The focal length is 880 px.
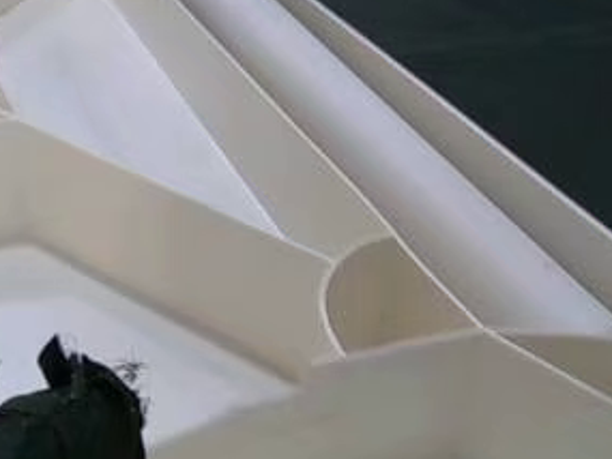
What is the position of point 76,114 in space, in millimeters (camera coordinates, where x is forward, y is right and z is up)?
(326, -82, 40)

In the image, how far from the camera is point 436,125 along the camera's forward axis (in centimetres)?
28.2

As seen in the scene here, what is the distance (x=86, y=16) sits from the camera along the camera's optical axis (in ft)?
1.35

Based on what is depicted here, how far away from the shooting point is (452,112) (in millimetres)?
281

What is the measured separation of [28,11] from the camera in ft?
1.34

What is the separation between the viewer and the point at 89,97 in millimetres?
341

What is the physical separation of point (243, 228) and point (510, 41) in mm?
289

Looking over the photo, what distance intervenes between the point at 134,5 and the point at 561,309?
0.872 feet

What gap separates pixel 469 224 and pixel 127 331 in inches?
3.70

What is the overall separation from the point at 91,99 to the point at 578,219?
19.1 centimetres

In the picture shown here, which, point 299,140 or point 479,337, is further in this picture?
point 299,140

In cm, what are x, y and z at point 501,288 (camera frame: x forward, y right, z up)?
(22.0, 4.9, -1.5)

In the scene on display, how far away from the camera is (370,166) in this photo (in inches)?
10.51

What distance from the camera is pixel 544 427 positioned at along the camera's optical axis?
0.579 ft

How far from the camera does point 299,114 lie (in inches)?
11.76

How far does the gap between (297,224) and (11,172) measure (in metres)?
0.08

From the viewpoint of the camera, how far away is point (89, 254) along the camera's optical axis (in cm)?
24.2

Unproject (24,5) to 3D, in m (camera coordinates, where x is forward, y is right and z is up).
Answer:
(0.411, -0.125, 0.099)

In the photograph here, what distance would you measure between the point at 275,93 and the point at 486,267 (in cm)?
11.9
